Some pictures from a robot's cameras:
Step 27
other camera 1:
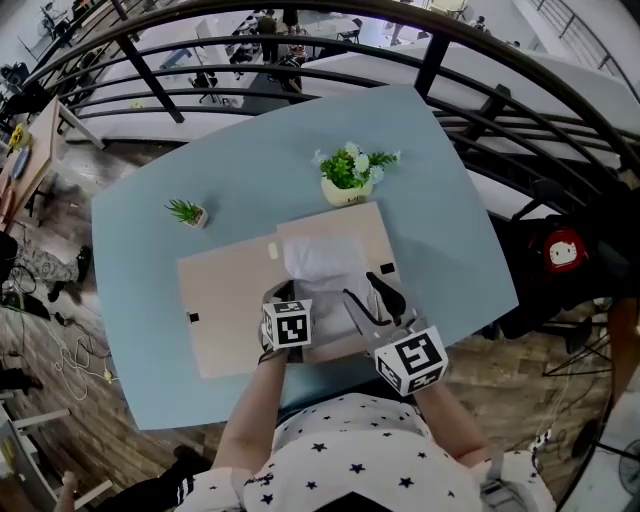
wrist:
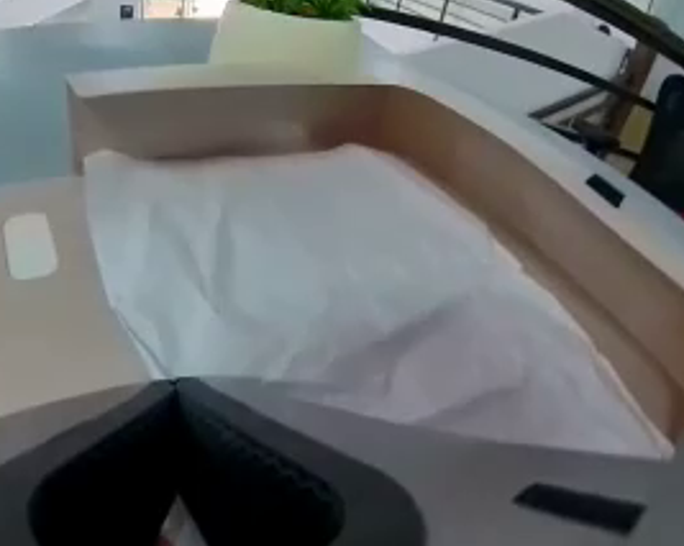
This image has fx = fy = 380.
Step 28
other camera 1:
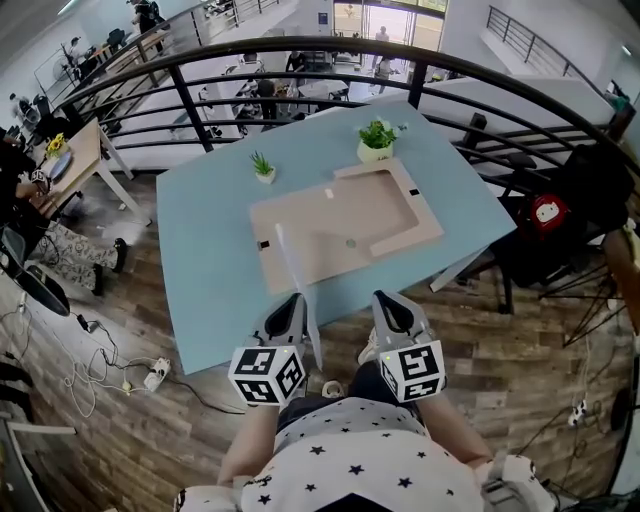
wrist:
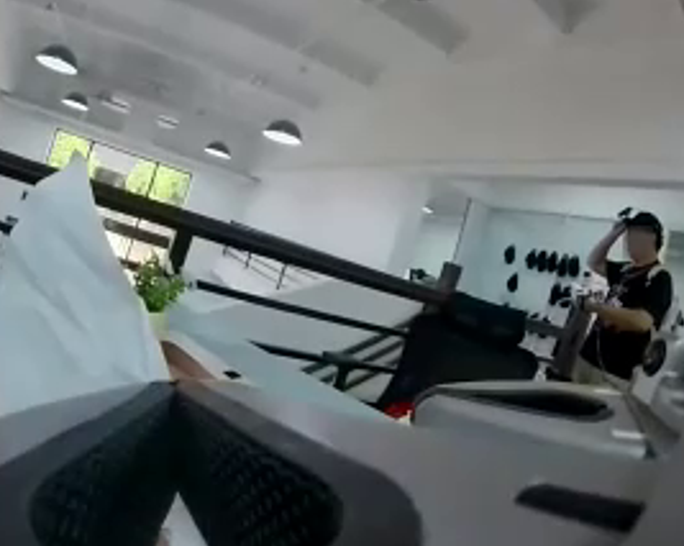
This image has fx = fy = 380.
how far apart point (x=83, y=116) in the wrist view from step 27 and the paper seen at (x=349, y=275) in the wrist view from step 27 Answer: 123 mm
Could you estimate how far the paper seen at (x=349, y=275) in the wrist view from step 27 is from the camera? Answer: 142 mm
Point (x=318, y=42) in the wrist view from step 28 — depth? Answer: 4866 mm
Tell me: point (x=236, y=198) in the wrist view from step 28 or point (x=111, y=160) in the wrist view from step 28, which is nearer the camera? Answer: point (x=111, y=160) in the wrist view from step 28
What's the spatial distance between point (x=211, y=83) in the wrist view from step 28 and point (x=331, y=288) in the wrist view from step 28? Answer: 4830 mm
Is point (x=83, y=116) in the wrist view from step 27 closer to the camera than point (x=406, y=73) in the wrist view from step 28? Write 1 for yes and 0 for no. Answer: 1
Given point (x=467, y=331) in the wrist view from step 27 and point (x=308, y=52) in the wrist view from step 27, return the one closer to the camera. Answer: point (x=467, y=331) in the wrist view from step 27
